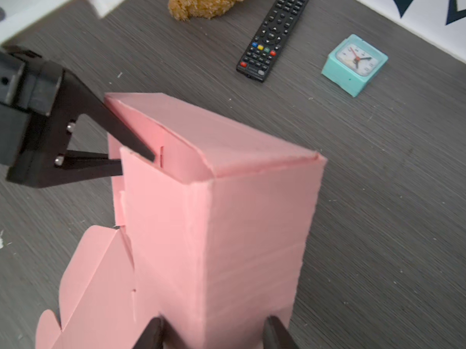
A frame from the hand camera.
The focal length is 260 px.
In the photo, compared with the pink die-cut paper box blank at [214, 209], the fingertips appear lower.
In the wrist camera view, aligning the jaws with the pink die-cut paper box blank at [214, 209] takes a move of 1 millimetre to the right and 52 millimetres up.
